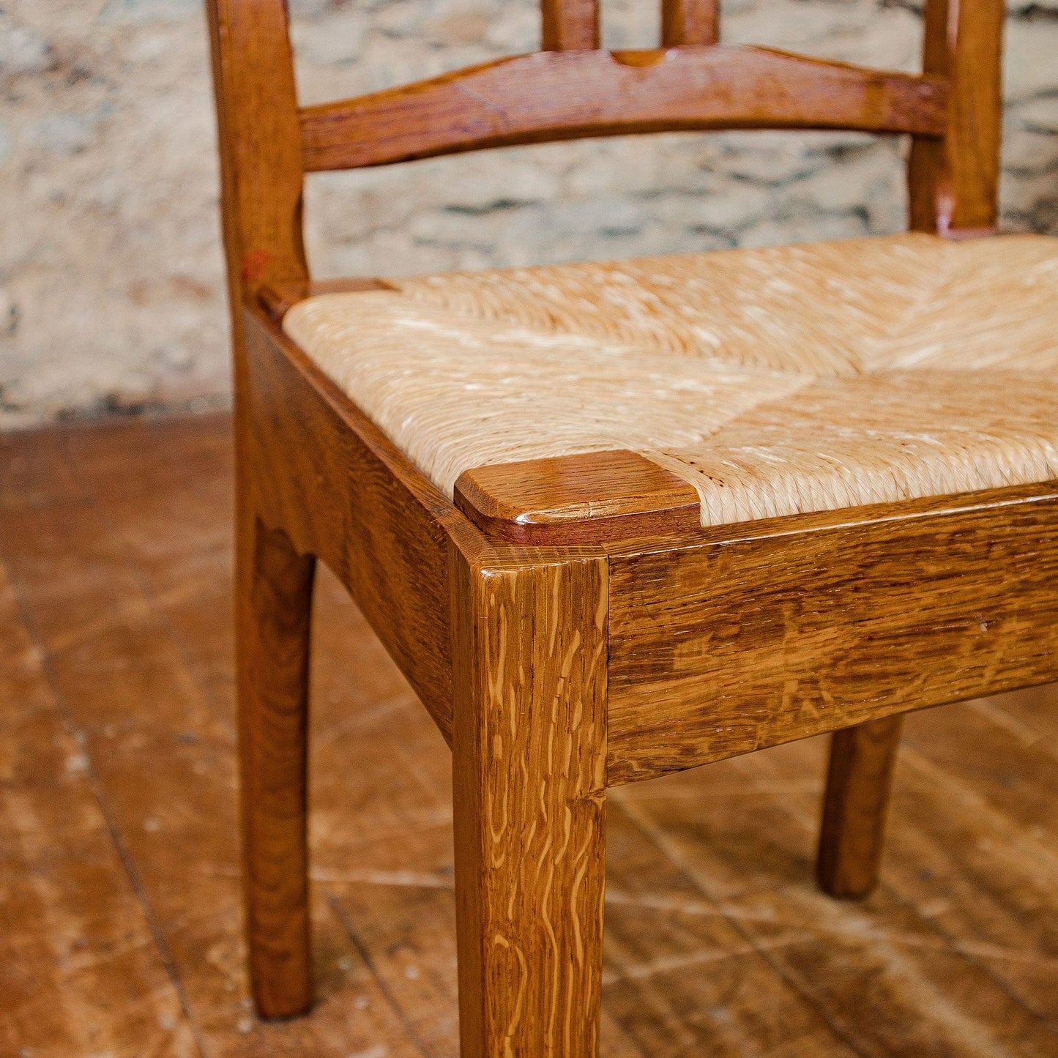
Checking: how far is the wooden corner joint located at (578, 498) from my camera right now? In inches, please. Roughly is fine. Looks like 23 in.
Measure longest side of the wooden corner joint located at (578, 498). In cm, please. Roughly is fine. Estimated 8 cm.
